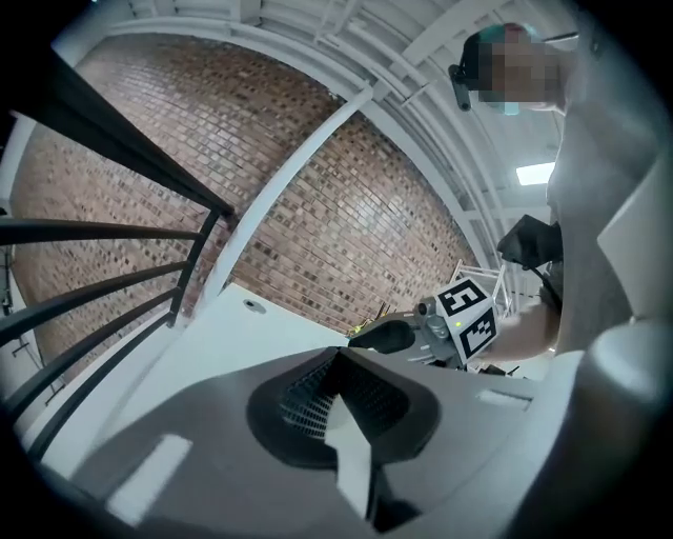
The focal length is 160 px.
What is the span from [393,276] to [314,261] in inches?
30.36

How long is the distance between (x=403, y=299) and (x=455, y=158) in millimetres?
1538

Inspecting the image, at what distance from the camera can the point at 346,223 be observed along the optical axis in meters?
1.213

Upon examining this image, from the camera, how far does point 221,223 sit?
897 millimetres

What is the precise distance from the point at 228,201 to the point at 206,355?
1.068 meters

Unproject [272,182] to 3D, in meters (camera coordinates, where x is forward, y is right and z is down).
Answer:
(0.859, -0.380, -0.506)

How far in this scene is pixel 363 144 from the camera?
116.2 cm

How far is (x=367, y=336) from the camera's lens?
23.6 cm

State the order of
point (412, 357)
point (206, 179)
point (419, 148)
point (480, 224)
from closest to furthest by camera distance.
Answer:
1. point (412, 357)
2. point (206, 179)
3. point (419, 148)
4. point (480, 224)

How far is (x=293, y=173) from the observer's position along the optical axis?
89.6 cm

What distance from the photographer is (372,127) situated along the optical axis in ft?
3.828

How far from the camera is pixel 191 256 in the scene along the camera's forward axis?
2.302ft

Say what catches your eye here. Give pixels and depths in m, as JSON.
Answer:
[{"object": "case", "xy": [385, 337], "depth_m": 0.241}]

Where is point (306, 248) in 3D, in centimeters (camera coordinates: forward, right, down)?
(112.9, -21.2, -12.5)

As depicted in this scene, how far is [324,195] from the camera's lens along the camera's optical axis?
1.120 meters

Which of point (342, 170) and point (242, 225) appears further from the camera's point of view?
point (342, 170)

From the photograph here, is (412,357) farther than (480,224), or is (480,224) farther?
(480,224)

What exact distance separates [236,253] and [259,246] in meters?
0.185
